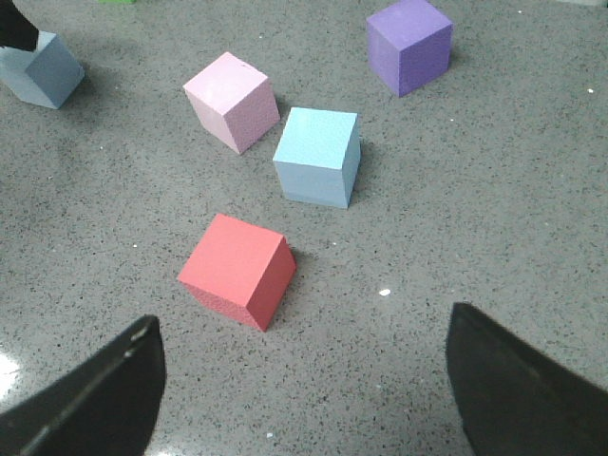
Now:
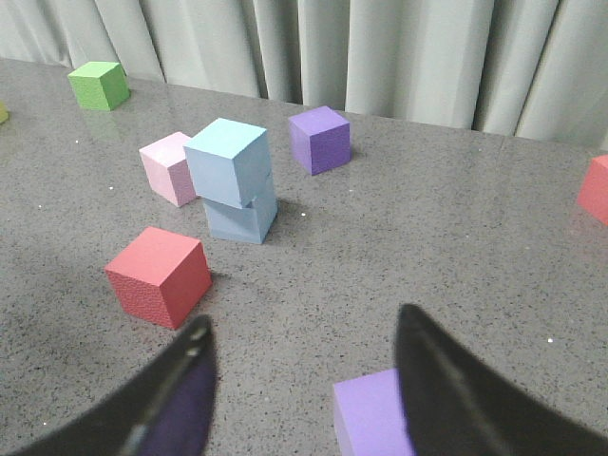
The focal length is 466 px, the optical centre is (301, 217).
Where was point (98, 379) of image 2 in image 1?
[191, 396]
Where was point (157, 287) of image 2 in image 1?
[243, 306]
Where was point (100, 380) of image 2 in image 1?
[193, 397]
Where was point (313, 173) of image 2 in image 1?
[401, 94]
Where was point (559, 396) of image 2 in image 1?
out of view
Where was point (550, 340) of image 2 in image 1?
out of view
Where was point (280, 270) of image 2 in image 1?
[375, 247]
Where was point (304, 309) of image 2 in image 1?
[411, 304]
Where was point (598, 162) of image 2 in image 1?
out of view
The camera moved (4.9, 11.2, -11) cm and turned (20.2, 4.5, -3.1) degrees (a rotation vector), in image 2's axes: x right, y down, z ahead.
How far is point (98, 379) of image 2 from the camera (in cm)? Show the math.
Same point in image 1: (191, 396)
Lens distortion: small
Without the rotation = (191, 396) rotated by (-20.2, -4.5, 3.1) degrees = (102, 624)
Shift in y = 624 - 379 = 245 px
Pixels from centre = 624 - 217 = 407 px
Depth = (focal length * move down - pixels from centre * move ahead) / shift = (466 * 11.2 - 407 * (-11)) / 245 = (5219.2 - (-4477)) / 245 = 9696.2 / 245 = 39.6 cm
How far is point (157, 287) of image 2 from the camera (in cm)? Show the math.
Same point in image 1: (243, 306)
Lens distortion: small
Without the rotation = (243, 306) rotated by (-20.2, -4.5, 3.1) degrees = (183, 495)
Shift in y = 495 - 287 = 208 px
Pixels from centre = 495 - 217 = 278 px
Depth = (focal length * move down - pixels from centre * move ahead) / shift = (466 * 11.2 - 278 * (-11)) / 208 = (5219.2 - (-3058)) / 208 = 8277.2 / 208 = 39.8 cm
